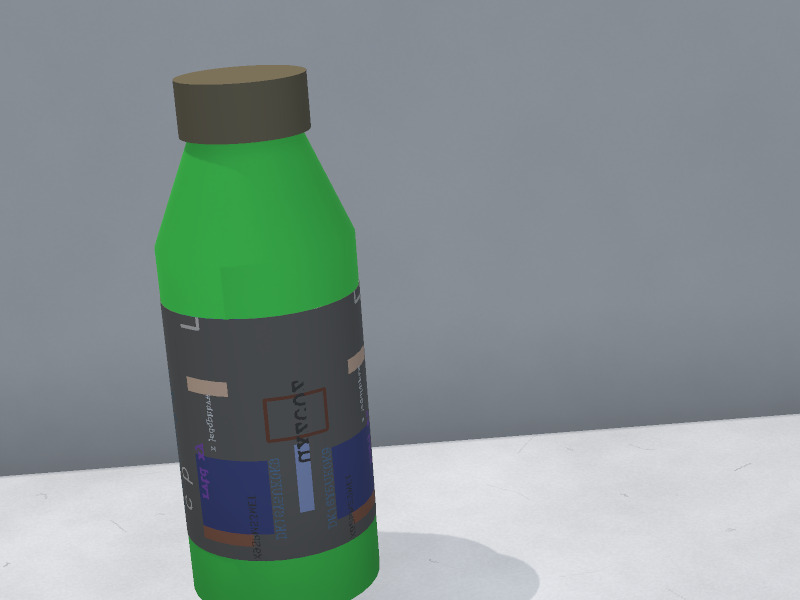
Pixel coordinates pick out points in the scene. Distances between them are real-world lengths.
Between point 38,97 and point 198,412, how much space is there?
0.129 metres

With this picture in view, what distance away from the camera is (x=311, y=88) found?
399mm

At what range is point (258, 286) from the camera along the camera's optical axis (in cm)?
30.1

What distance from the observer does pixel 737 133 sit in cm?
40.9

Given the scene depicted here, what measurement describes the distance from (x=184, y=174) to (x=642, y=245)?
0.163 metres

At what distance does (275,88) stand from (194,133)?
0.068ft

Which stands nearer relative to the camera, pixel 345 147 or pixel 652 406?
pixel 345 147

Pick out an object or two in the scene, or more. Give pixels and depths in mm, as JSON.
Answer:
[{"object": "bottle", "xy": [265, 347], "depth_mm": 305}]

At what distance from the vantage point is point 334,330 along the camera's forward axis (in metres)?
0.313

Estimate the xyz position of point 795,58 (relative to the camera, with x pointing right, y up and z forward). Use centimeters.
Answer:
(11.5, 7.0, 40.3)

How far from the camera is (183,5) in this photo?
1.280 feet

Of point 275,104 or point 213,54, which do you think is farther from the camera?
point 213,54

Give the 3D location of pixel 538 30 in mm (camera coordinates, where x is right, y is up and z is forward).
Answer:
(40, 77, 397)

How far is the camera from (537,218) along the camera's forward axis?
413mm

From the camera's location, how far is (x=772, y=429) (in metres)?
0.413

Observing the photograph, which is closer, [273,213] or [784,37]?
[273,213]

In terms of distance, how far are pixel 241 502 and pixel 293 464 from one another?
15mm

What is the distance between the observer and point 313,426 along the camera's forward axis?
314 millimetres
